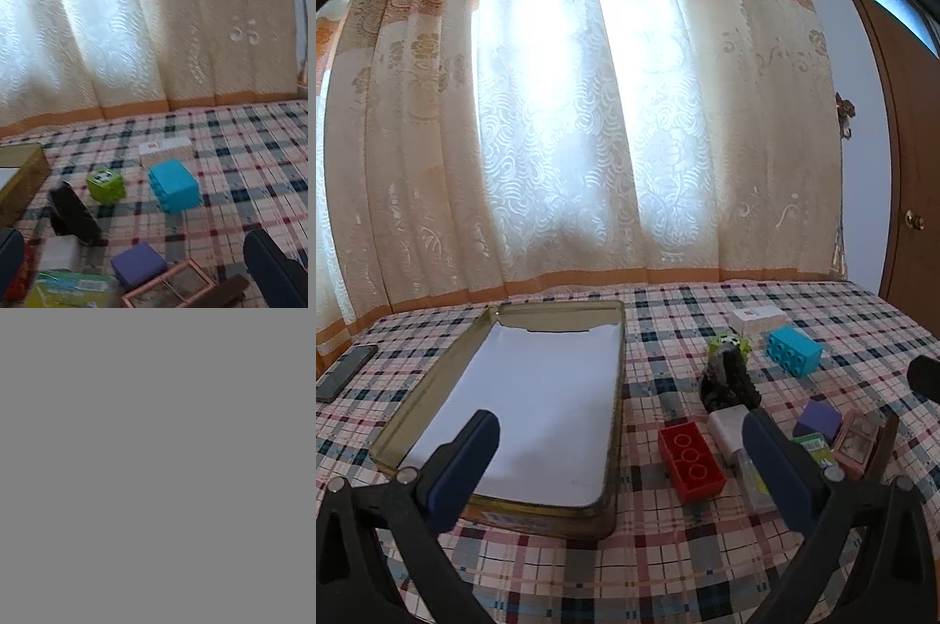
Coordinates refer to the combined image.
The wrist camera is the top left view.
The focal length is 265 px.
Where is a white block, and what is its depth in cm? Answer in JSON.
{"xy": [58, 252], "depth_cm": 24.7}
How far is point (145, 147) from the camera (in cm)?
40.0
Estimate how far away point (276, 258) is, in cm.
7.7
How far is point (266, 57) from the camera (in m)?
0.491
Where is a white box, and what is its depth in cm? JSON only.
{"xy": [165, 148], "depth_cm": 38.3}
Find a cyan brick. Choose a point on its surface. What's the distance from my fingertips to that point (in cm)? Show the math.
Where the fingertips would meet: at (135, 226), depth ≈ 12.9 cm
Cyan brick: at (174, 185), depth ≈ 29.6 cm
Forward = object depth - fingertip depth = 29.6 - 12.9 = 16.7 cm
Right of the fingertips ≈ 4.5 cm
Down from the fingertips ≈ -0.1 cm
Total distance = √(forward² + right² + down²) = √(16.7² + 4.5² + (-0.1)²) = 17.3 cm
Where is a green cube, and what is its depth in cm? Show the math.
Position in the image: (106, 186)
Edge pixels: (99, 170), (114, 205)
Span in the image = √((114 - 99)² + (205 - 170)²) = 38 px
Actual span ≈ 4.9 cm
Depth = focal length × actual span / span in the image = 265 × 4.9 / 38 = 34.2 cm
